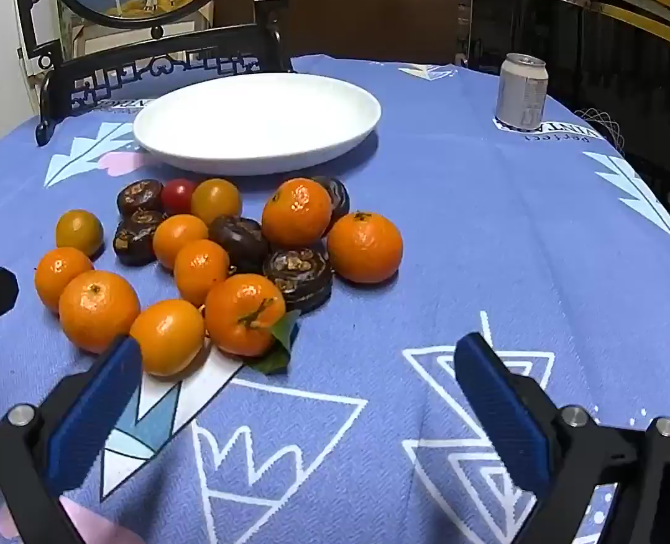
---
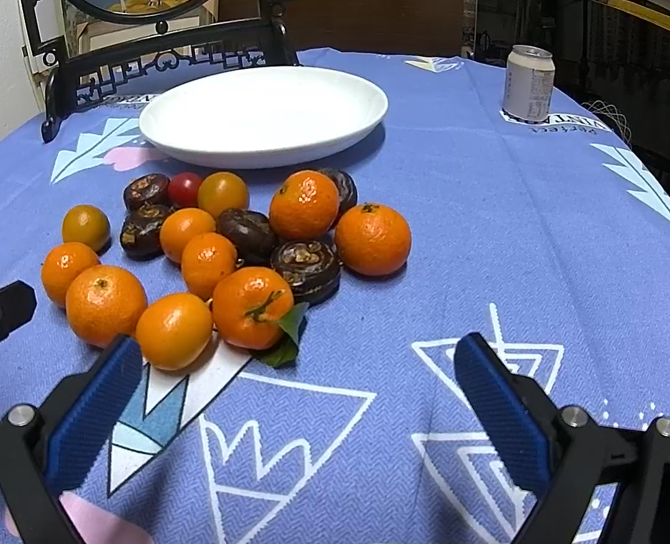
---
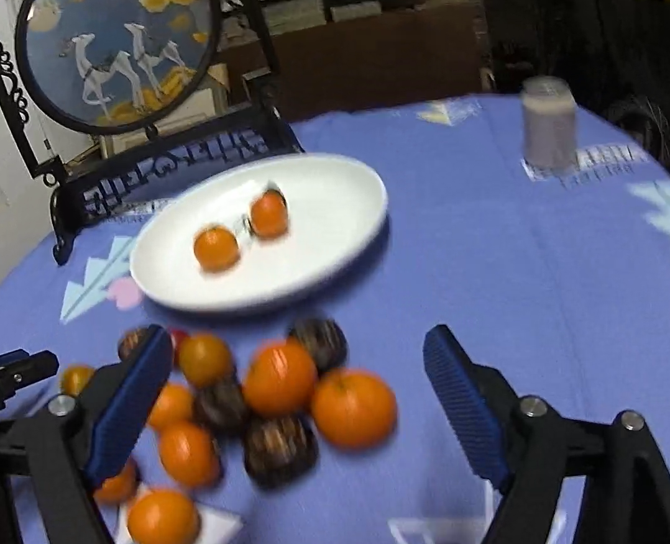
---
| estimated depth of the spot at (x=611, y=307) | 215 mm. |
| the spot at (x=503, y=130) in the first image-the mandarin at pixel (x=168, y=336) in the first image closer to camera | The mandarin at pixel (x=168, y=336) in the first image. |
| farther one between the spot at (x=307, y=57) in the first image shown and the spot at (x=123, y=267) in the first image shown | The spot at (x=307, y=57) in the first image shown. |
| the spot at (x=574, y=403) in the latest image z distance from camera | 178 mm. |
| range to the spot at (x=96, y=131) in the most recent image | 429 mm. |
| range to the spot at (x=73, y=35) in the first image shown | 1049 mm. |
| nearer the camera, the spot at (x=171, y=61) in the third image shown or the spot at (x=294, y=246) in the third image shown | The spot at (x=294, y=246) in the third image shown. |
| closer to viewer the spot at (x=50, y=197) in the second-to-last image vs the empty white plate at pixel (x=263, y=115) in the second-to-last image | The spot at (x=50, y=197) in the second-to-last image. |
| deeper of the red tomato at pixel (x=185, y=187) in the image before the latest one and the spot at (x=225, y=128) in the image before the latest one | The spot at (x=225, y=128) in the image before the latest one. |
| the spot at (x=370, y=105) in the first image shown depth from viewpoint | 373 mm. |
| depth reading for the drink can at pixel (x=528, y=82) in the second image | 376 mm. |
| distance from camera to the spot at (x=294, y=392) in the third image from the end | 177 mm. |
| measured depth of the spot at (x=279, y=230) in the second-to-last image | 222 mm. |
